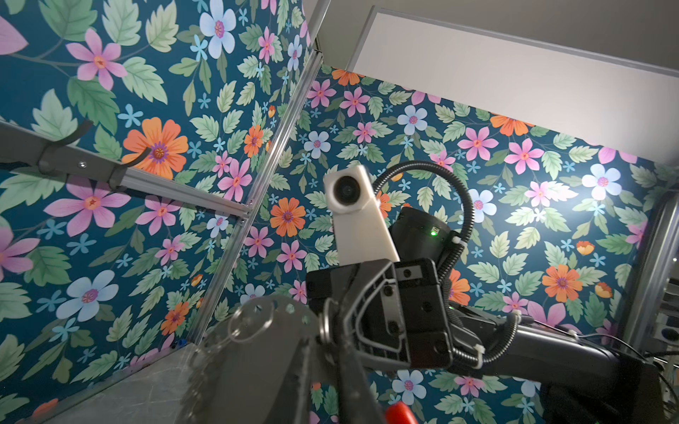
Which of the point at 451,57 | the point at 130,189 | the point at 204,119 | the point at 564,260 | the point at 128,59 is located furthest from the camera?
the point at 451,57

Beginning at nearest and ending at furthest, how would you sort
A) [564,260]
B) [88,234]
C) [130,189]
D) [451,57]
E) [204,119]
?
[88,234] → [130,189] → [204,119] → [564,260] → [451,57]

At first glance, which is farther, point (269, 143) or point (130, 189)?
point (269, 143)

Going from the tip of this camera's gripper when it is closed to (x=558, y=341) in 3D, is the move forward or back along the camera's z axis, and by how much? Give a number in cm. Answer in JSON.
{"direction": "forward", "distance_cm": 17.2}

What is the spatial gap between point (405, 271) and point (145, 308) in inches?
23.85

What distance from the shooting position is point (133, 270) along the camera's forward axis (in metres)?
0.48

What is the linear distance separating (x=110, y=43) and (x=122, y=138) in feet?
0.39

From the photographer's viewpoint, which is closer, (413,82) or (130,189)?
(130,189)

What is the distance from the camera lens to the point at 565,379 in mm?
269

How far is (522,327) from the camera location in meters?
0.26

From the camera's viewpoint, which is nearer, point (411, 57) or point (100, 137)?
point (100, 137)

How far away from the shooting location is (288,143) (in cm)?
79.2

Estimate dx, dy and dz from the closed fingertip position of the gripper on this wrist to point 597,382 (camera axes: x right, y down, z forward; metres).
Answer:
(0.312, 0.128, 0.177)

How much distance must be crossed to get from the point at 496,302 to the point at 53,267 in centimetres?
91.7

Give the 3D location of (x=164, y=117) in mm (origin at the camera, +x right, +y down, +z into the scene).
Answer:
(-281, -160, 417)

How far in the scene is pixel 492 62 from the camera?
735 millimetres

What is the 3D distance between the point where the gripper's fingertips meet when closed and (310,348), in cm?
1.1

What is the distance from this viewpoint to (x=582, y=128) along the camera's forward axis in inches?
25.77

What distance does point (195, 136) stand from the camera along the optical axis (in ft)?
1.60

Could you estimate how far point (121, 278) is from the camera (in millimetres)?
459

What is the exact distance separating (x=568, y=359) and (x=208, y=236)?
0.72 m

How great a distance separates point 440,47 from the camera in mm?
780

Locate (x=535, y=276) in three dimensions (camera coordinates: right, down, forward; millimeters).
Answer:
(554, 151, 623)

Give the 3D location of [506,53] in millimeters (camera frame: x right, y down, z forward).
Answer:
(561, -465, 732)

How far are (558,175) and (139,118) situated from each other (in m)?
0.96

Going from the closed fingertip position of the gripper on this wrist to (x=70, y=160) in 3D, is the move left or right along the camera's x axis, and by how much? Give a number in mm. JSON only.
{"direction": "left", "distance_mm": 312}

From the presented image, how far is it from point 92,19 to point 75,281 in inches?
14.18
